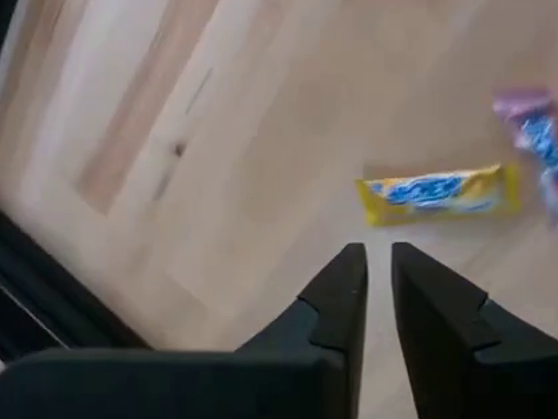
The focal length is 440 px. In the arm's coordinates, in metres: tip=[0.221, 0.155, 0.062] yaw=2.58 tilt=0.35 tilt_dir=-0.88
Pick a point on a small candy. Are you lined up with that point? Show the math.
Small candy: pixel (473, 192)
Spot straight below the gripper: (428, 195)
Gap right in the image: about 0.017 m
Gap up in the image: about 0.003 m
Image right, in the arm's axes = (cos(yaw), sin(yaw)) = (cos(2.58), sin(2.58)) = (-0.846, 0.533)
Image up, in the arm's axes = (-sin(yaw), cos(yaw)) = (-0.533, -0.846)
Move = gap right * image right + gap up * image up = 0.017 * (-0.846, 0.533) + 0.003 * (-0.533, -0.846) = (-0.016, 0.007) m
New position = tip + move = (0.221, 0.155) + (-0.016, 0.007) = (0.205, 0.162) m
Length of the move = sqrt((-0.016)^2 + 0.007^2) = 0.017 m
Lined up (within 0.02 m)? 0.017 < 0.02, so yes
